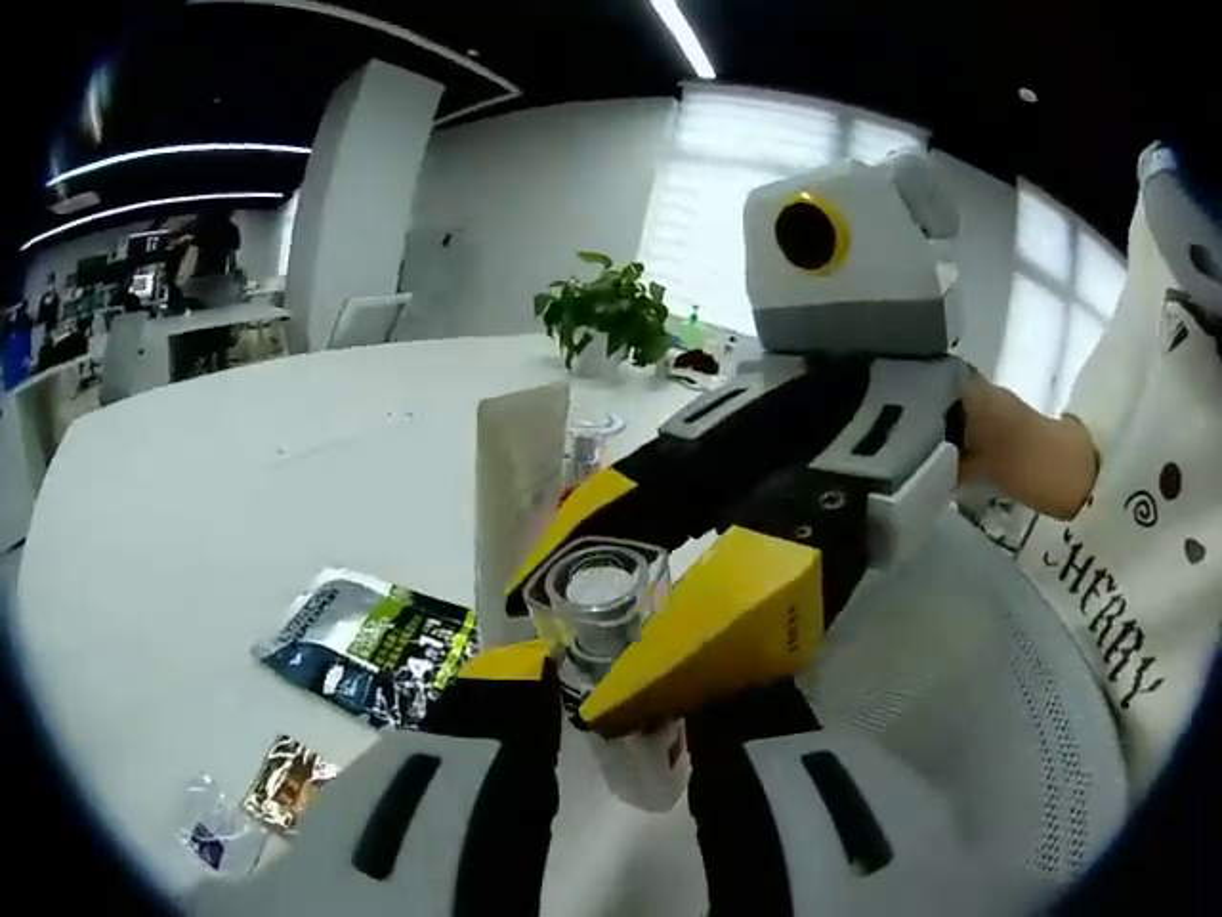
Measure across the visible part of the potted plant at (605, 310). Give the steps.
True size ≈ 33.7 cm
Edges: (542, 321), (663, 301)
Size in pixels = √((663 - 542)² + (321 - 301)²) = 123 px
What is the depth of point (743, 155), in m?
1.967
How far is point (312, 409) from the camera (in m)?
0.509
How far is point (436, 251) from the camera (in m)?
2.954
